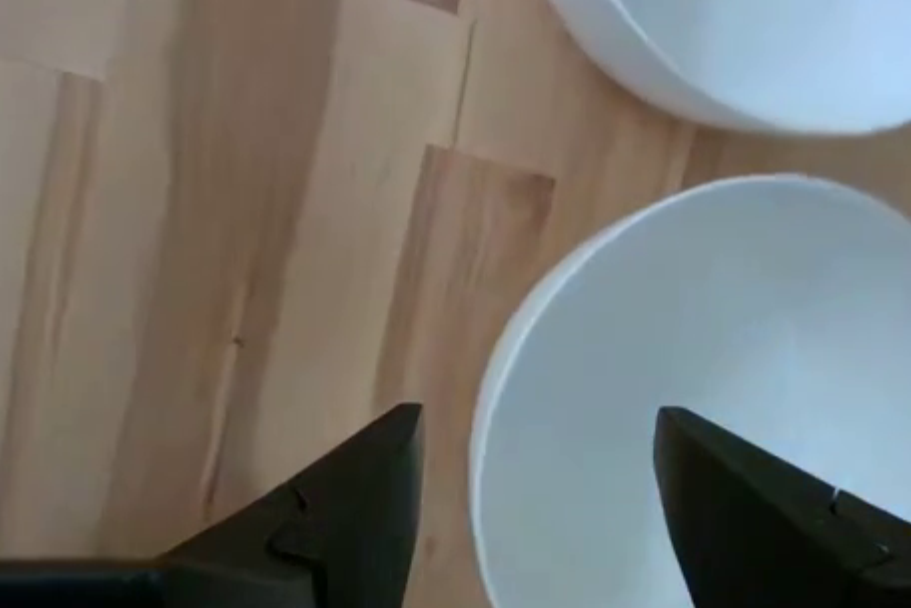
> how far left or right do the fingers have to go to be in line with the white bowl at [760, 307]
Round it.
Probably 7 centimetres right.
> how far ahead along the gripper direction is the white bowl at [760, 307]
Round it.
9 centimetres.
